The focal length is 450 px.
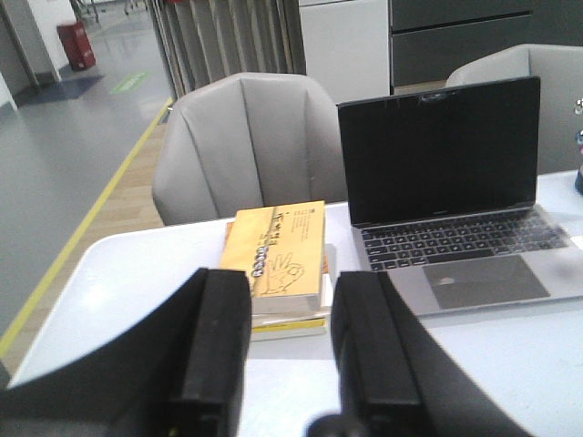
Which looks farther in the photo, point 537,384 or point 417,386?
point 537,384

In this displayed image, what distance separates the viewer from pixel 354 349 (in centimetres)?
8.3

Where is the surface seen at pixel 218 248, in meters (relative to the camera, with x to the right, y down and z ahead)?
(-0.126, 0.086, 0.757)

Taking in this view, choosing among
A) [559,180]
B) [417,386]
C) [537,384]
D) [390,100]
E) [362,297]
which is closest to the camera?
[417,386]

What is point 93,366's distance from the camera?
0.071m

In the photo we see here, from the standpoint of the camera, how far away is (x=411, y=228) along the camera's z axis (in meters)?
0.715

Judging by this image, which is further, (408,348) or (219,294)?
(219,294)

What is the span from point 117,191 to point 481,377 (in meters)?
2.553

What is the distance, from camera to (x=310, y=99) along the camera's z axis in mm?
1026

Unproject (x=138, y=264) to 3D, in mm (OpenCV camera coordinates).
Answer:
(-259, 111, 754)

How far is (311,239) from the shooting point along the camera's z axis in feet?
2.060

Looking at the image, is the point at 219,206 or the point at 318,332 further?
the point at 219,206

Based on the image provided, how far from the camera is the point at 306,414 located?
0.480 m

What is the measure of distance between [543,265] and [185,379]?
64.0 cm

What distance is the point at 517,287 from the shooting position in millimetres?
579

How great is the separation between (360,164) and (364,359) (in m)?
0.636

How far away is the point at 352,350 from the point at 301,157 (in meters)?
0.981

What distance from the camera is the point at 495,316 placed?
55.6 centimetres

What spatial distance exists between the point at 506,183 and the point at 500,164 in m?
0.035

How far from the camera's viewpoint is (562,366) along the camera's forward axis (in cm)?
48.5

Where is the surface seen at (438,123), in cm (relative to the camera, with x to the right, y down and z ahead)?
(22.2, -11.4, 68.0)

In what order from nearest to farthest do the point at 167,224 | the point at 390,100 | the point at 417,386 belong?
the point at 417,386 < the point at 390,100 < the point at 167,224

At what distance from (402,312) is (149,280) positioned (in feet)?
2.213
